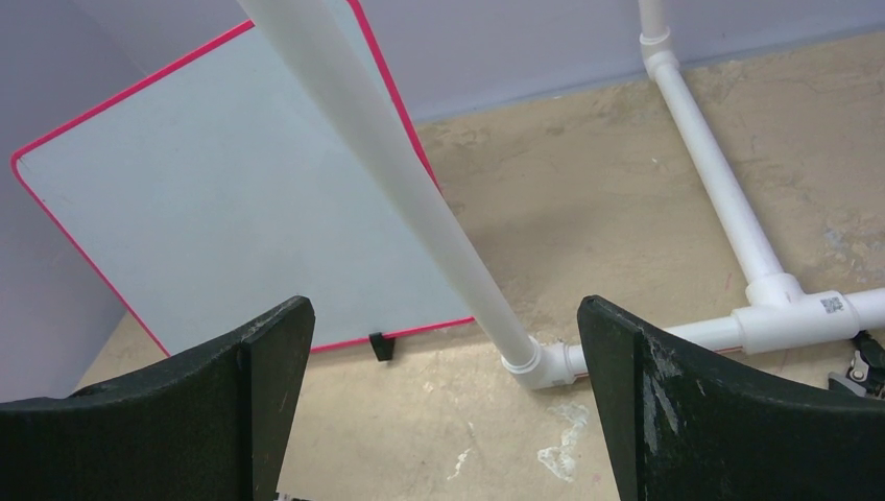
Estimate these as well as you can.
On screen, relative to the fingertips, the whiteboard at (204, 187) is higher.
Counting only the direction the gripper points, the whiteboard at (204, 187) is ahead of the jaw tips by 0.25m.
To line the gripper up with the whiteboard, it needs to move 0.22m left.
